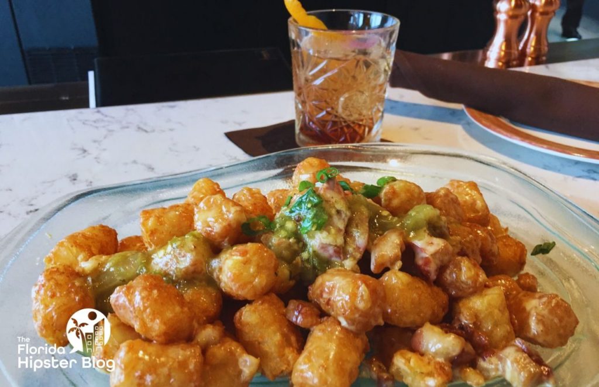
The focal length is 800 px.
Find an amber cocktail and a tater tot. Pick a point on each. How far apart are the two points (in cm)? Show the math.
Amber cocktail: pixel (341, 75), depth ≈ 52.4 cm
Tater tot: pixel (269, 335), depth ≈ 32.4 cm
Offset across the image ≈ 14.1 cm
Depth offset = 52.4 - 32.4 = 20.0 cm
Straight-line distance = √(offset across the image² + depth offset²) = √(14.1² + 20.0²) = 24.5 cm
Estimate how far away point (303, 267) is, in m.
0.346
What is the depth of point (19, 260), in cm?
37.2
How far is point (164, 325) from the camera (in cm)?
31.3
